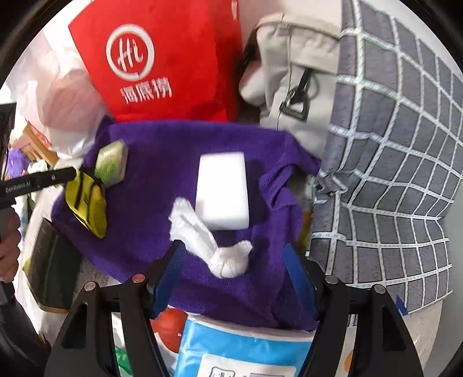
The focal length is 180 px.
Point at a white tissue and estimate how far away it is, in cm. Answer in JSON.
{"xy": [225, 262], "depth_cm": 14.2}
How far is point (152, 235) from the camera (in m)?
0.184
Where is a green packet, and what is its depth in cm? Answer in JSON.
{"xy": [111, 160], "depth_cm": 22.3}
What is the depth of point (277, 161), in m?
0.196
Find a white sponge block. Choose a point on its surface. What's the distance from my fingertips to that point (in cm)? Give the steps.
Where the fingertips would meet: pixel (236, 246), depth ≈ 12.9 cm
White sponge block: pixel (222, 207), depth ≈ 16.2 cm
Forward = object depth - fingertip depth = 16.2 - 12.9 = 3.3 cm
Right of the fingertips ≈ -1.3 cm
Down from the fingertips ≈ -2.7 cm
Total distance = sqrt(forward^2 + right^2 + down^2) = sqrt(3.3^2 + (-1.3)^2 + (-2.7)^2) = 4.5 cm
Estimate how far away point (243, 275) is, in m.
0.144
